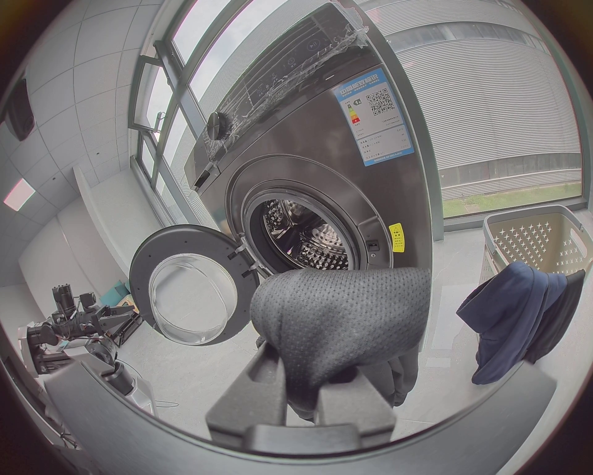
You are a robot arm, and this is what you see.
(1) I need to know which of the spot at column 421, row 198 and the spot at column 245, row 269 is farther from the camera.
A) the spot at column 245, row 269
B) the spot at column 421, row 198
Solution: A
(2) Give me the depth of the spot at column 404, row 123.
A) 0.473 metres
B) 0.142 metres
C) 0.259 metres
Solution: B
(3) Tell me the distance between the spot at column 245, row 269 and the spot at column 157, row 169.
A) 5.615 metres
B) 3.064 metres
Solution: B
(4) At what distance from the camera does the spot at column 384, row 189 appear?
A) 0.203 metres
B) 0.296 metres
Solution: A
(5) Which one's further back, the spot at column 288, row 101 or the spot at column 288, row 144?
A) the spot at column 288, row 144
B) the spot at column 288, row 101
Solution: A
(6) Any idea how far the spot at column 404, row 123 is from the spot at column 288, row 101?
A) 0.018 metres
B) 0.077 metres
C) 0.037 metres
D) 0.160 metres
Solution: D
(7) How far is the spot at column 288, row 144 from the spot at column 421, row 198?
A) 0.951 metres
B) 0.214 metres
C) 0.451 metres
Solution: B
